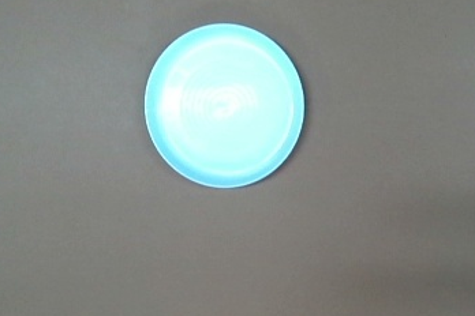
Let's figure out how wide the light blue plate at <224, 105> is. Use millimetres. 184
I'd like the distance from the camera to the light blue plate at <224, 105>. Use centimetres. 62
